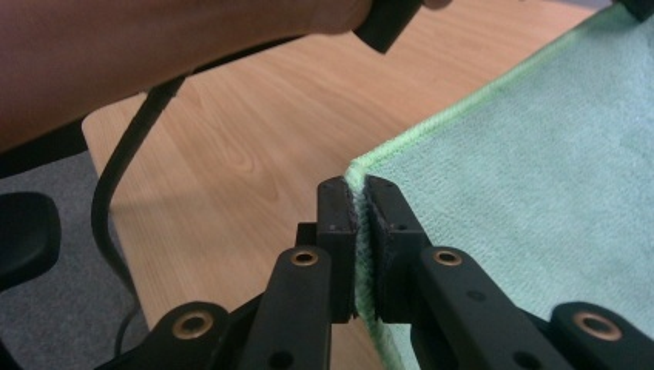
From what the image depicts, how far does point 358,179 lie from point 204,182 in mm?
171

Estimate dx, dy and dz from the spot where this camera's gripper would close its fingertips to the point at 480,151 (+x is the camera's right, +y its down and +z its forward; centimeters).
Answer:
(5.5, -2.2, 2.5)

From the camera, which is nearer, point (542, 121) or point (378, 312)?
point (378, 312)

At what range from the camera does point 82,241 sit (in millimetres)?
1041

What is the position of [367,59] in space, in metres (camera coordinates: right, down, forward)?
(0.047, -0.142, 0.375)

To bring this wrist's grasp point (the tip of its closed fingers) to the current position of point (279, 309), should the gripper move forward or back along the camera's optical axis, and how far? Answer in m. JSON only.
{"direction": "back", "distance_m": 0.055}

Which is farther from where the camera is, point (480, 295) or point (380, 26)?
point (380, 26)

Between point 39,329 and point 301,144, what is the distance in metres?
1.008

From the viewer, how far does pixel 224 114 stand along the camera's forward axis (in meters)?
0.315

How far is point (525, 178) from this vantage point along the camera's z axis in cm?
13.4

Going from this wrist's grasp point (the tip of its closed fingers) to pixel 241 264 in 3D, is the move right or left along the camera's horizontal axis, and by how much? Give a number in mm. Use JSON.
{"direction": "left", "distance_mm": 59}

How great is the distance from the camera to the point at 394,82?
337mm

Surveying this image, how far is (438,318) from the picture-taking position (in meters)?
0.060

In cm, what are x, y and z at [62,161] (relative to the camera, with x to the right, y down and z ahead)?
(-104.8, -9.9, 132.2)

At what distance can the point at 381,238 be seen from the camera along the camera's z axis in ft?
0.264

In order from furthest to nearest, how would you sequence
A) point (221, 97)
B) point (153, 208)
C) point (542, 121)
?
point (221, 97), point (153, 208), point (542, 121)

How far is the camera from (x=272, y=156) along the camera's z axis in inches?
10.52

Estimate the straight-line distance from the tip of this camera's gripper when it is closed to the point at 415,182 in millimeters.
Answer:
28

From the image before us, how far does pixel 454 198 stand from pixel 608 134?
0.295ft

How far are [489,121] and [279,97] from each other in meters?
0.222

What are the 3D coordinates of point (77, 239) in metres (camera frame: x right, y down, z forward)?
(-0.780, 0.170, 1.046)

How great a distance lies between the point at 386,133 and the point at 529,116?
13.3cm

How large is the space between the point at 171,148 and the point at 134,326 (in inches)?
30.03

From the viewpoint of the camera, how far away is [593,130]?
0.152 metres

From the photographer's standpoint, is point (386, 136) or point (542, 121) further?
point (386, 136)

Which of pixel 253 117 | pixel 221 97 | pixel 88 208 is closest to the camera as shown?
pixel 253 117

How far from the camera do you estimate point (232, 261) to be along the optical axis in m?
0.202
